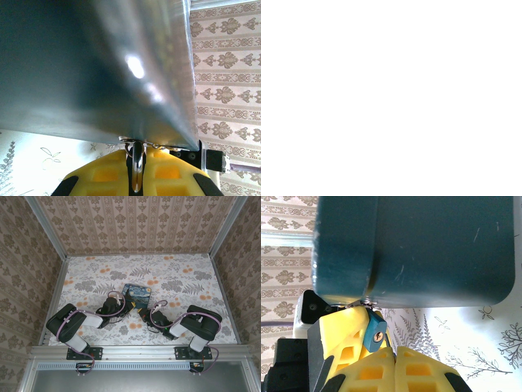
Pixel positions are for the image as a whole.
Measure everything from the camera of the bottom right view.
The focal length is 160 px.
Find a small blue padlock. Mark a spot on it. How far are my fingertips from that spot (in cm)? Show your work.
Where the fingertips would meet: pixel (394, 354), depth: about 9.3 cm
Small blue padlock: pixel (374, 332), depth: about 10.8 cm
Forward = object depth - fingertip depth = 10.8 - 9.3 = 1.5 cm
Right of the fingertips: about -1.4 cm
Down from the fingertips: about -0.9 cm
Total distance = sqrt(forward^2 + right^2 + down^2) = sqrt(1.5^2 + (-1.4)^2 + (-0.9)^2) = 2.2 cm
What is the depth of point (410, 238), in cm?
6.0
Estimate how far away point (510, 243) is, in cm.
7.9
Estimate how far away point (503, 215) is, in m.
0.077
